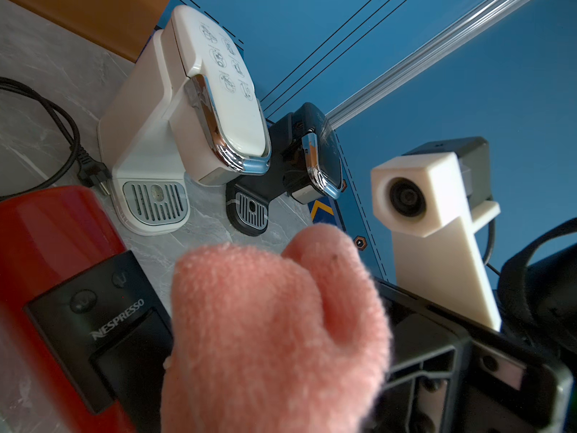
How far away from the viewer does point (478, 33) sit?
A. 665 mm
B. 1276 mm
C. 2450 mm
A.
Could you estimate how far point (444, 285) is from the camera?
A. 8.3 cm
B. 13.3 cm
B.
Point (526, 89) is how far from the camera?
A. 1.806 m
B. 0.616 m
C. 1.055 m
B.
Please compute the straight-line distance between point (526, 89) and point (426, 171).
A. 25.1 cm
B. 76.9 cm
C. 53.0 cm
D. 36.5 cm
B.
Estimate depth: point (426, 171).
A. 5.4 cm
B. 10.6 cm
B.
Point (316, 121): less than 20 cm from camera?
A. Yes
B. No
B.
